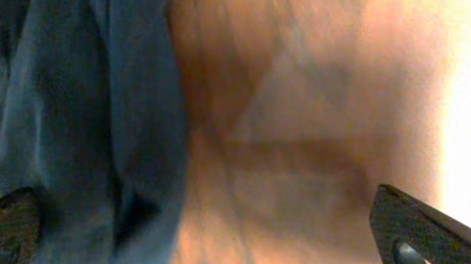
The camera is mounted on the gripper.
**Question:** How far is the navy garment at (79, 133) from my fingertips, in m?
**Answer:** 0.05 metres

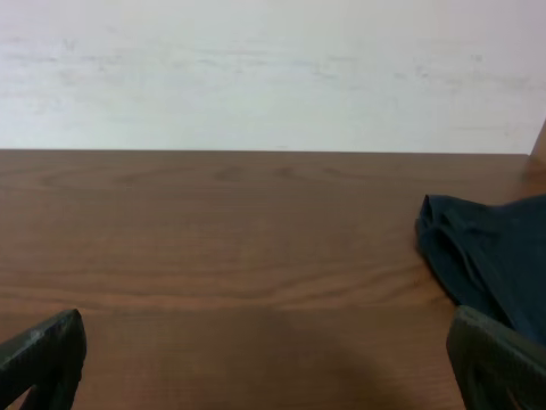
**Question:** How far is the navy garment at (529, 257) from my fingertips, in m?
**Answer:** 0.36 metres

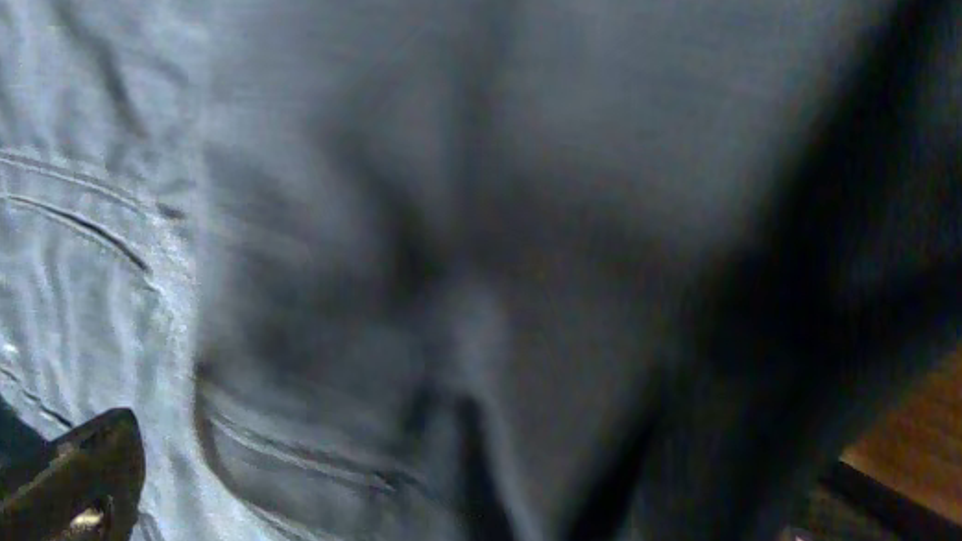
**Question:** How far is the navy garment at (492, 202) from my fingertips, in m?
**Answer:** 0.05 metres

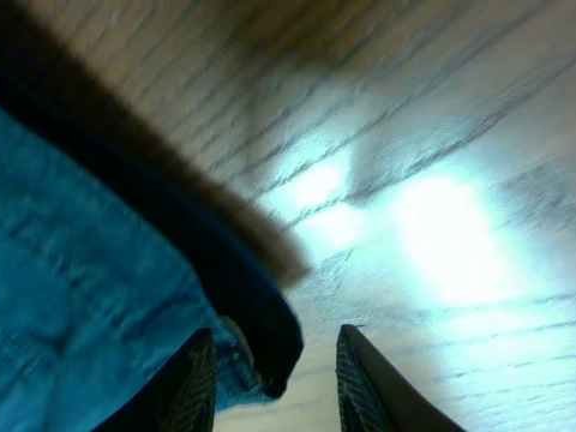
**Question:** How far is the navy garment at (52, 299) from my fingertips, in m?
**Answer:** 0.10 metres

